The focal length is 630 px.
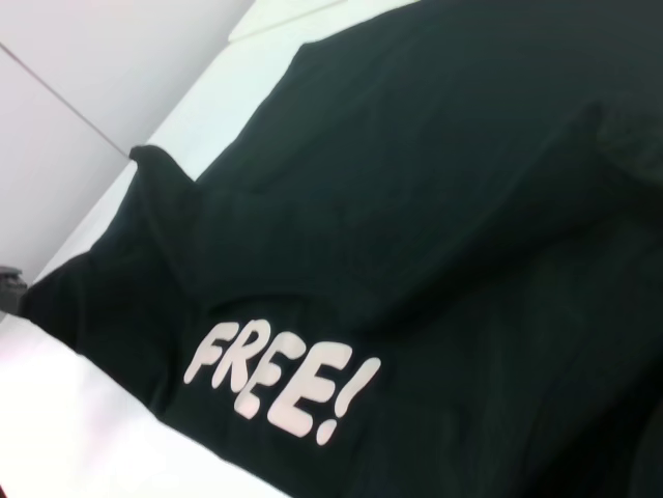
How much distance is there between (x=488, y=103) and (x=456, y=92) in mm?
34

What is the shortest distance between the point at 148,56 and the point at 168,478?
716 millimetres

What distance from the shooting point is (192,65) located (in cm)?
96.8

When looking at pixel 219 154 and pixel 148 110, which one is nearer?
pixel 219 154

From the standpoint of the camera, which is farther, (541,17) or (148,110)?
(148,110)

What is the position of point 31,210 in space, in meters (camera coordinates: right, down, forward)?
(-0.421, -0.056, 0.872)

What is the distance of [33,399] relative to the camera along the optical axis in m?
0.578

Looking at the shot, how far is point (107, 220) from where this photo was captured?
0.791 metres

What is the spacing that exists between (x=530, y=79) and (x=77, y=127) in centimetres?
69.7

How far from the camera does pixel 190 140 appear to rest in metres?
0.761

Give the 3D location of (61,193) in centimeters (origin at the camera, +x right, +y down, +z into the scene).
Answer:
(-38.9, -8.1, 89.2)

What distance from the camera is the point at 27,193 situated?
34.05 inches

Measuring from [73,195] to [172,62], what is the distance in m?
0.246

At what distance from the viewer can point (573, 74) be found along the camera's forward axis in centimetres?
36.9

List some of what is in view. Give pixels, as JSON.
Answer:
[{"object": "shirt", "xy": [435, 208]}]

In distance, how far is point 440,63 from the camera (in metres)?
0.467

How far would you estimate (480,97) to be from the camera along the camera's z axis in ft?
1.356

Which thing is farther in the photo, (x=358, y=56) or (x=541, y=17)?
(x=358, y=56)
